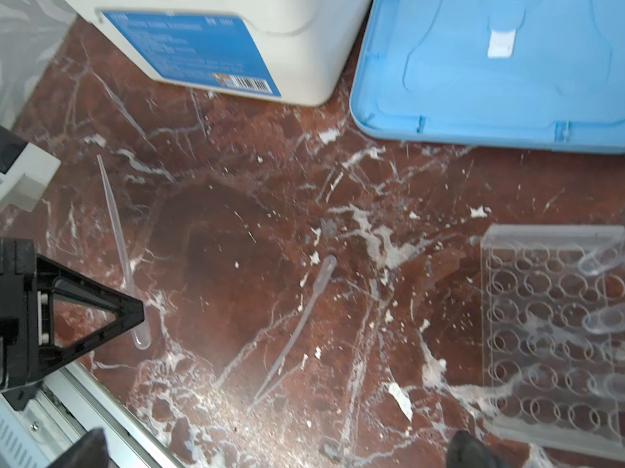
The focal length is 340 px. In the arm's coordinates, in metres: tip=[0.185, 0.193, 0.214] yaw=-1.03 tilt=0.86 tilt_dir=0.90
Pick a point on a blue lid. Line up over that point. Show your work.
Blue lid: pixel (542, 50)
Going straight down, the gripper lands at: (363, 396)
Offset right in the image ~ 0.177 m
Offset up in the image ~ 0.266 m
Image right, in the arm's axes = (cos(yaw), sin(yaw)) = (cos(-1.03), sin(-1.03)) = (0.515, -0.857)
Image up, in the arm's axes = (-sin(yaw), cos(yaw)) = (0.857, 0.515)
Move = offset right * image right + offset up * image up = 0.177 * (0.515, -0.857) + 0.266 * (0.857, 0.515) = (0.319, -0.015) m
Goal = tip + move = (0.185, 0.193) + (0.319, -0.015) = (0.504, 0.178) m
Length of the move = sqrt(0.319**2 + (-0.015)**2) = 0.319 m
Lined up before moving (within 0.02 m)? 0.319 >= 0.02, so no
